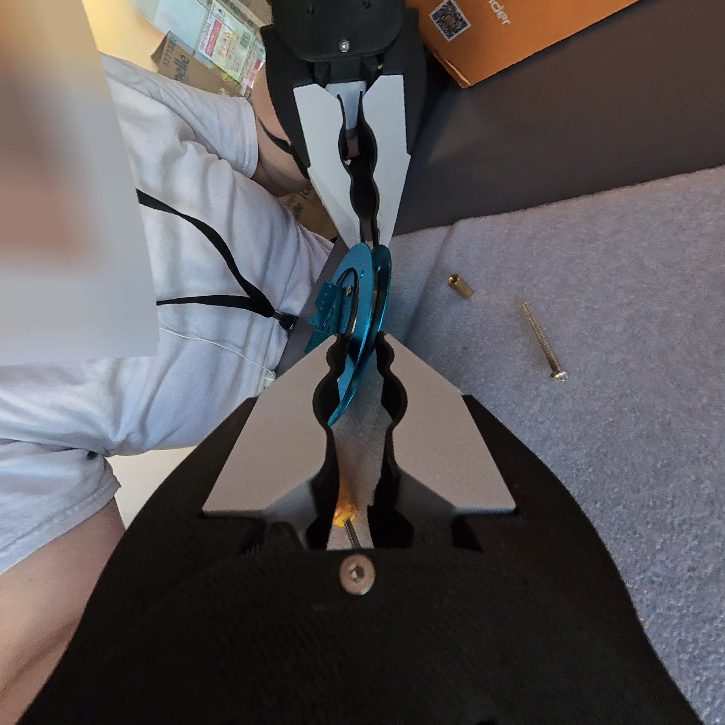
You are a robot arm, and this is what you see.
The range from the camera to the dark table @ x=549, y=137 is 16 cm.
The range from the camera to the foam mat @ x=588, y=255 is 12 cm.
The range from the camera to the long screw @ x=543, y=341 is 12 cm.
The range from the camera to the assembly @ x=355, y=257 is 18 cm.
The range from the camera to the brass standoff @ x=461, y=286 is 16 cm.
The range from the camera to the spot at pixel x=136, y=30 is 163 cm.
